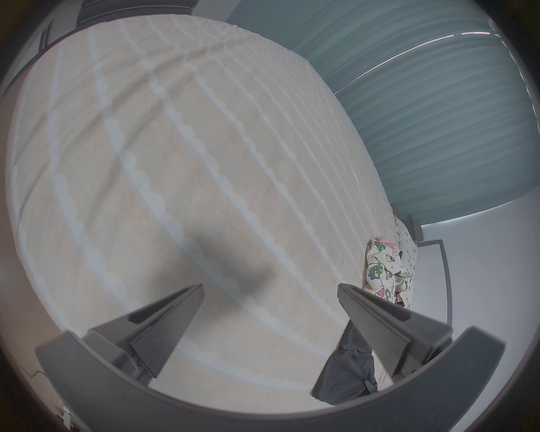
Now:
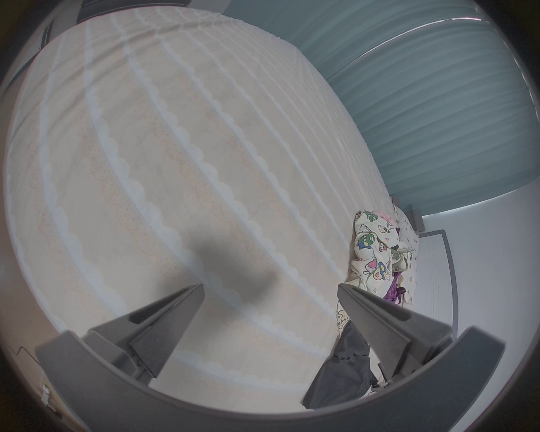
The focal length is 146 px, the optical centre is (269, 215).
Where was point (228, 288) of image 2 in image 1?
[295, 333]
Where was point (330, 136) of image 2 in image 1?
[349, 171]
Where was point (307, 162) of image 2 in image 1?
[336, 212]
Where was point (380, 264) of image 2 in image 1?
[387, 291]
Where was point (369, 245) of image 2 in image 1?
[378, 276]
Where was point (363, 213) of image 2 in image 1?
[373, 244]
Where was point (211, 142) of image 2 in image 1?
[276, 222]
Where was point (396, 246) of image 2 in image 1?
[399, 272]
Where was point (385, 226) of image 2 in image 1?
[390, 255]
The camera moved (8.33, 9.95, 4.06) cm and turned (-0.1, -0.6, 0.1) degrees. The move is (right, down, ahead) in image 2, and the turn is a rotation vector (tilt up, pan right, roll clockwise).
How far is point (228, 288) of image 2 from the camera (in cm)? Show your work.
Match in image 1: (295, 333)
Lens distortion: too large to triangulate
Estimated depth ≈ 13.9 cm
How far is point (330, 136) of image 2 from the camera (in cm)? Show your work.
Match in image 1: (349, 171)
Lens distortion: too large to triangulate
Estimated depth ≈ 41.2 cm
